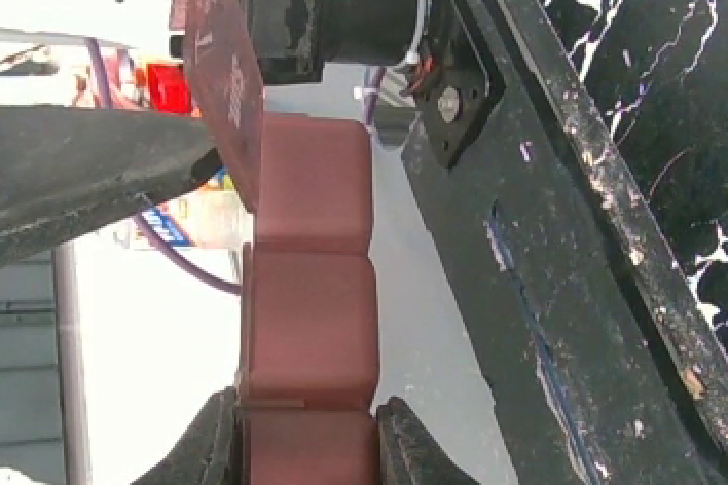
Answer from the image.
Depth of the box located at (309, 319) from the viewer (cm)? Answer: 13.2
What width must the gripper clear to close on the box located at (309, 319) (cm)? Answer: 2.2
